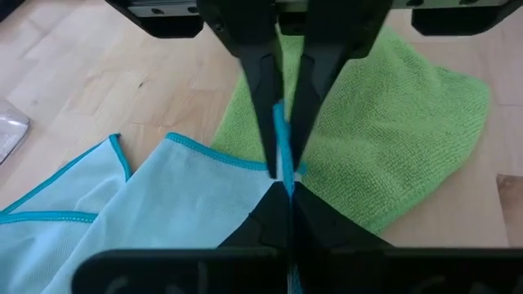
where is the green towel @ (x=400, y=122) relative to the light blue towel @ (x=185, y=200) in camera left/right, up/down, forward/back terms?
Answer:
13.8 cm to the right, 5.1 cm up, 0.3 cm back.
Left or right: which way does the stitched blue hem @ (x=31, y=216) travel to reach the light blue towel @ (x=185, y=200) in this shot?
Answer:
Right.
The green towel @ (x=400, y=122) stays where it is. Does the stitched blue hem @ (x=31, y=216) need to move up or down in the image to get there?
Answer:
Up.
